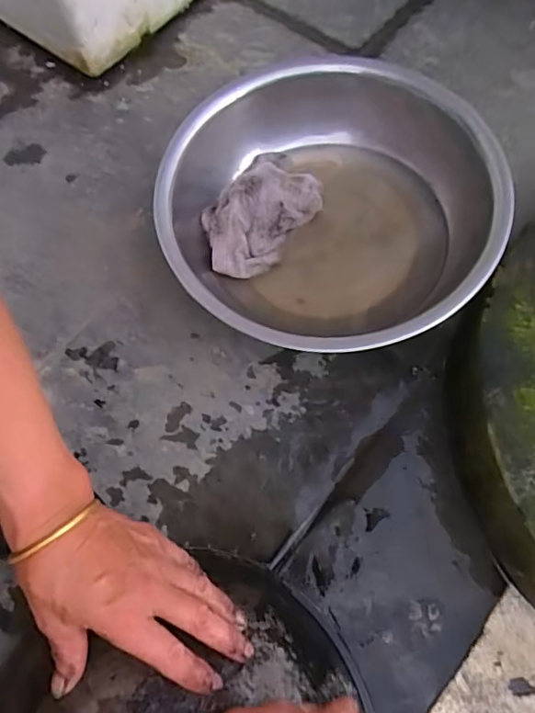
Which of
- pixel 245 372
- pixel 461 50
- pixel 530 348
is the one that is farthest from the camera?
pixel 461 50

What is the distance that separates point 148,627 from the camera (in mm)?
313

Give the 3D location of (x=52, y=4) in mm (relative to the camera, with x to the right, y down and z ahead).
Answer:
(-249, -409, 598)

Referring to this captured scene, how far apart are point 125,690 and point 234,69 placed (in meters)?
0.692

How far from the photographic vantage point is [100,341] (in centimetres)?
53.5

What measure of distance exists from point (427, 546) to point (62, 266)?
0.464 m

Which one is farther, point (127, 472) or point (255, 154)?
point (255, 154)

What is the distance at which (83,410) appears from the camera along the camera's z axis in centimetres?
50.7

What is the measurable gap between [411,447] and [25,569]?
32.8 cm

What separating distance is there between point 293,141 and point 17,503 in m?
0.459

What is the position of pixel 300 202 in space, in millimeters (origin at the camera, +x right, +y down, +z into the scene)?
(33, -157, 526)

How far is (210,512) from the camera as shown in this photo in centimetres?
46.2

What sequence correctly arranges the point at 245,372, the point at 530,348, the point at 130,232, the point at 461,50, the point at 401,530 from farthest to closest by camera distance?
the point at 461,50, the point at 130,232, the point at 245,372, the point at 401,530, the point at 530,348

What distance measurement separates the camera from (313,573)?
1.446 ft

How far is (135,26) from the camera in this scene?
64.1 cm

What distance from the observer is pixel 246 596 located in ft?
1.262

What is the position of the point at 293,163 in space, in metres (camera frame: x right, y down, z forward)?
(0.030, -0.221, 0.589)

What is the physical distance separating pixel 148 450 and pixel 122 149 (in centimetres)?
37.3

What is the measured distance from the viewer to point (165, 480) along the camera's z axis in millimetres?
478

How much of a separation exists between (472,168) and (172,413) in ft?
1.203

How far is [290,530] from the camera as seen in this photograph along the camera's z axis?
0.453 metres

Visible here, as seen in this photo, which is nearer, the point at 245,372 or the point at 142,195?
the point at 245,372

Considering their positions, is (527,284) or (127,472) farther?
(127,472)
